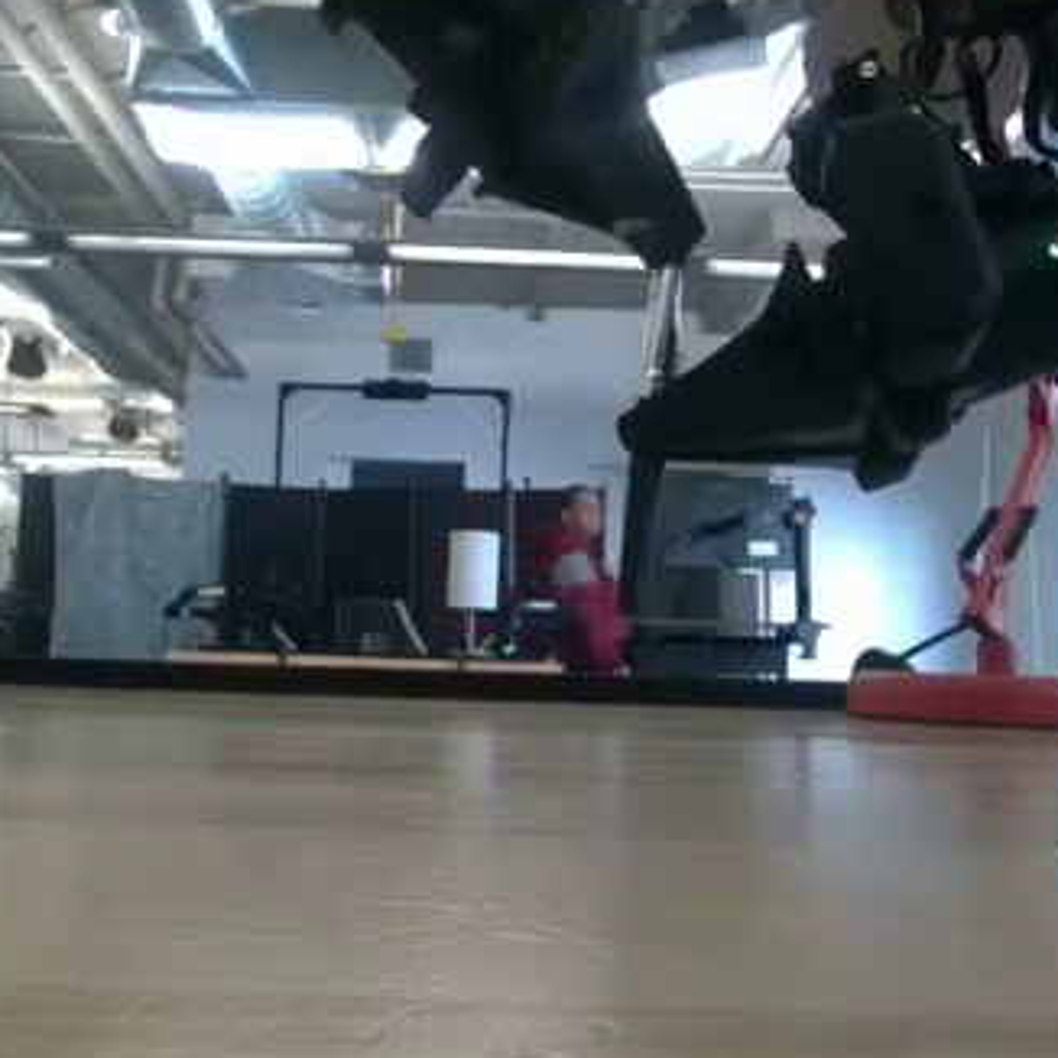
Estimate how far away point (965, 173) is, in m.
0.312
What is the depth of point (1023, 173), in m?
0.311
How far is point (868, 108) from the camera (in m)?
0.308
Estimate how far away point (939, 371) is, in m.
0.274
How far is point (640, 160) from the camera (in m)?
0.352
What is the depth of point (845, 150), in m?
0.257
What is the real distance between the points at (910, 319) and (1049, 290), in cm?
8.5
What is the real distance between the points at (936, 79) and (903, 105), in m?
0.010
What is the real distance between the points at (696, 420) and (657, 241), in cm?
7.6
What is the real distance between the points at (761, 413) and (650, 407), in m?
0.037
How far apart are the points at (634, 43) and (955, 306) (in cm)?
15.4
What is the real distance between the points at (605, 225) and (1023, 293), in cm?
13.8
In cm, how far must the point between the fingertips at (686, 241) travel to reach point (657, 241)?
1.0
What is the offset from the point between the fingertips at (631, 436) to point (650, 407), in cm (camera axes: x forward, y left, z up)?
-1.2, -0.5, 0.8
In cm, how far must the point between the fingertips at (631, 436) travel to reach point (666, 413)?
1.9
